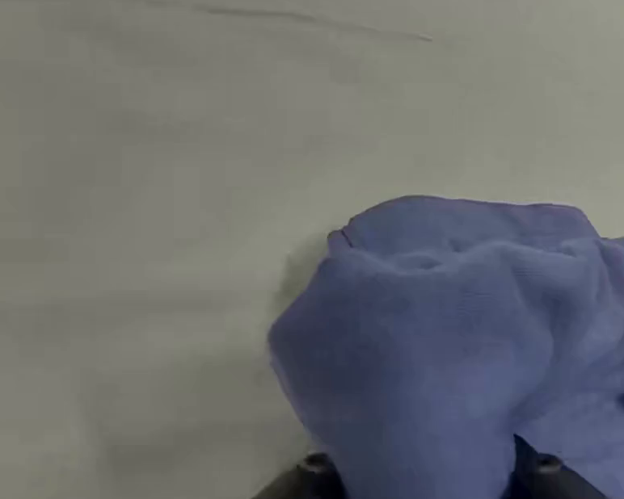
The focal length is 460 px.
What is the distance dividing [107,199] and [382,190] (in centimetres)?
11.1

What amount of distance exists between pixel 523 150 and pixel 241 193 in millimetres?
164

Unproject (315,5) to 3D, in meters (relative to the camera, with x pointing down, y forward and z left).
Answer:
(-0.127, 0.221, 0.004)

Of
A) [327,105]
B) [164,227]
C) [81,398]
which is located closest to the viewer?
[81,398]

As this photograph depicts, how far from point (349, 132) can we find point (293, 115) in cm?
2.7

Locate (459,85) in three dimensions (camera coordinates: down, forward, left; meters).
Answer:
(-0.093, 0.238, -0.080)

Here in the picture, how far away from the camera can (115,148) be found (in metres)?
0.163

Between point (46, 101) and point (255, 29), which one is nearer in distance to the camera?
point (46, 101)

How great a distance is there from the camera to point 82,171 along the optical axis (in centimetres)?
15.7

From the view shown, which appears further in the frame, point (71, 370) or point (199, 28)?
point (199, 28)

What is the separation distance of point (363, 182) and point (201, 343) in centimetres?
9.4

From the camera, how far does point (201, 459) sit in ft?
0.450

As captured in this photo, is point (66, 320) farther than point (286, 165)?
No

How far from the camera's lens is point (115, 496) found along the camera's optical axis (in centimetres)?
12.6

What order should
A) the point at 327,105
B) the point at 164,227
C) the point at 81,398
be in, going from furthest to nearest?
the point at 327,105, the point at 164,227, the point at 81,398

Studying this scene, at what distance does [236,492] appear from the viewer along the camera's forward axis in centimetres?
13.7

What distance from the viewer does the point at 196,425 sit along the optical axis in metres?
0.141

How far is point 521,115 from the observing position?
250 mm

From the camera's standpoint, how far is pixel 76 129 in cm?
16.0

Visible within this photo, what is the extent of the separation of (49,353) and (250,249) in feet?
0.259

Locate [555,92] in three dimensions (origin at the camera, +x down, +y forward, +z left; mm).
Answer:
(-112, 274, -165)

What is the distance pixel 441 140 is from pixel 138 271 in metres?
0.152

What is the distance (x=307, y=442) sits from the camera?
148 millimetres
